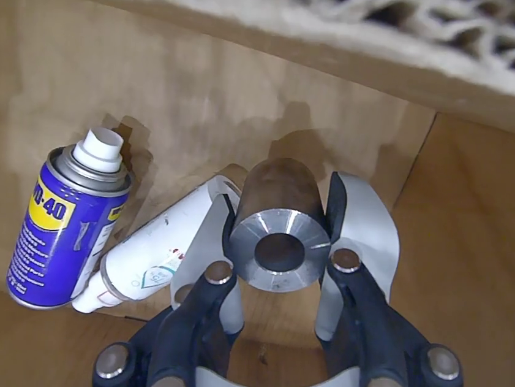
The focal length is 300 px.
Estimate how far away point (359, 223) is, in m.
0.10
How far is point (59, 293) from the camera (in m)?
0.17
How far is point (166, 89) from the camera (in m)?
0.17
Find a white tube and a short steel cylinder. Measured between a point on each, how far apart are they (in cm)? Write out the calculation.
White tube: at (153, 251), depth ≈ 16.4 cm
Short steel cylinder: at (283, 239), depth ≈ 10.3 cm
Offset in the image plane ≈ 7.6 cm
Depth offset = 16.4 − 10.3 = 6.1 cm
Total distance = √(offset in the image plane² + depth offset²) = √(7.6² + 6.1²) = 9.7 cm
